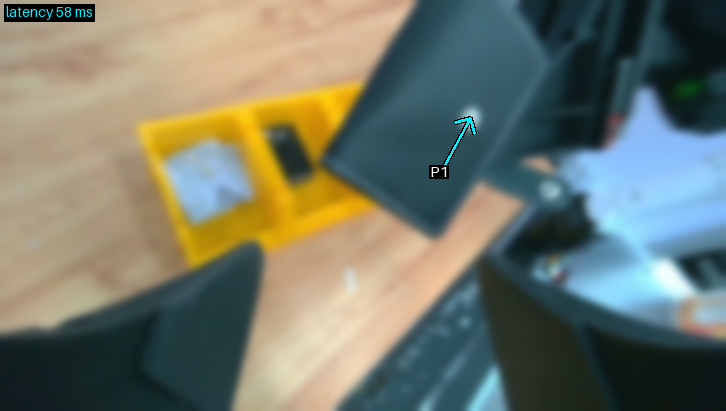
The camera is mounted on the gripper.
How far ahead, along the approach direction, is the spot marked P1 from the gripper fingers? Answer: 4.9cm
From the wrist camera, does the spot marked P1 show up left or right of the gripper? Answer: Right
